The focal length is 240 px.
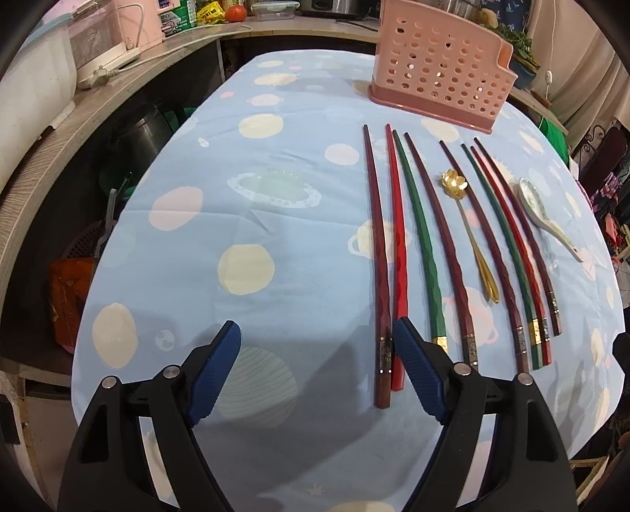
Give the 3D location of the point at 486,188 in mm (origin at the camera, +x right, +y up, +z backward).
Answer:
(166, 65, -186)

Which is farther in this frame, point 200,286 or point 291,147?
point 291,147

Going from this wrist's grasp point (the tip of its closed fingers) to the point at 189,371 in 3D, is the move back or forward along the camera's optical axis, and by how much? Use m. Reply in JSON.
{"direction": "back", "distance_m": 0.061}

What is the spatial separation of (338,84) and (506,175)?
24.7 centimetres

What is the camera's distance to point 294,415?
4.10 inches

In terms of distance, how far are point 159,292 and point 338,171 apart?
0.514 ft

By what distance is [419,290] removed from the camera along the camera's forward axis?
0.14 m

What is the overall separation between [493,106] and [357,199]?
26.0 centimetres

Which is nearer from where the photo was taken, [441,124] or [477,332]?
[477,332]

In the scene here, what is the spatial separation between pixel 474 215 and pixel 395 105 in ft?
0.56

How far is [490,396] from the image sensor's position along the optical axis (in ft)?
0.18

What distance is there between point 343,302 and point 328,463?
0.09 metres

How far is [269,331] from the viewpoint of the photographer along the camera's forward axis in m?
0.12

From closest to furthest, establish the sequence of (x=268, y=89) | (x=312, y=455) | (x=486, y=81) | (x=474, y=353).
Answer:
(x=312, y=455)
(x=474, y=353)
(x=486, y=81)
(x=268, y=89)

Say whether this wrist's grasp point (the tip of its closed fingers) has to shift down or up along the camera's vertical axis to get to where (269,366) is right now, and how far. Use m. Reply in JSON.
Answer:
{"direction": "down", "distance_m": 0.023}

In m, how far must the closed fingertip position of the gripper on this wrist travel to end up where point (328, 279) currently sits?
0.02

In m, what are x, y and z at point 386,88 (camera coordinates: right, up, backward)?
(0.084, 0.200, -0.231)

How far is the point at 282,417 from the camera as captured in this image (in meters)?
0.10

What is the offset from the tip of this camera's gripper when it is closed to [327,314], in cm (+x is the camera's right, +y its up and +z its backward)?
(0.6, 0.2, 0.0)

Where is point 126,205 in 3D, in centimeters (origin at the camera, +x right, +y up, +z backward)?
(-17.0, 4.5, -16.5)

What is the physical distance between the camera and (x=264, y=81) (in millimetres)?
275

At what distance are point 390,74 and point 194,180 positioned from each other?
0.24 meters

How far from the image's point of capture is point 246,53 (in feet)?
1.66

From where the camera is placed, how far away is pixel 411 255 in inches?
5.91

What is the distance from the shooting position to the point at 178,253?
0.14m

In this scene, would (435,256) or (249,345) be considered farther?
(435,256)

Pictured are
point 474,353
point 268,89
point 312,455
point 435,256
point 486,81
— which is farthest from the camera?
point 268,89
